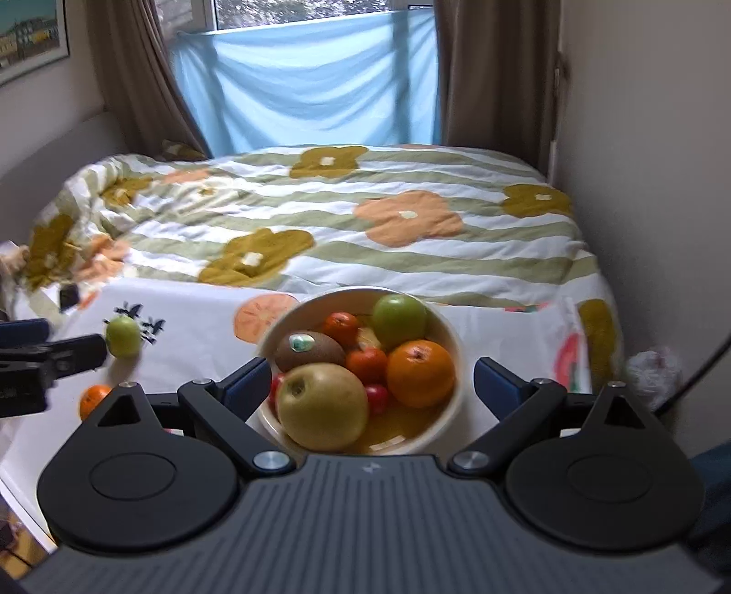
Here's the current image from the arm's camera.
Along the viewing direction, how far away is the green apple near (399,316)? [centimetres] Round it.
~32 centimetres
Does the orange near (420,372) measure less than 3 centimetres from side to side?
nope
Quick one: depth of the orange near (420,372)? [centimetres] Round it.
~26 centimetres
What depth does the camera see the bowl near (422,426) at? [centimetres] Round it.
~27 centimetres
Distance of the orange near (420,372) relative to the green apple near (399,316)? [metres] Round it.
~0.07 metres
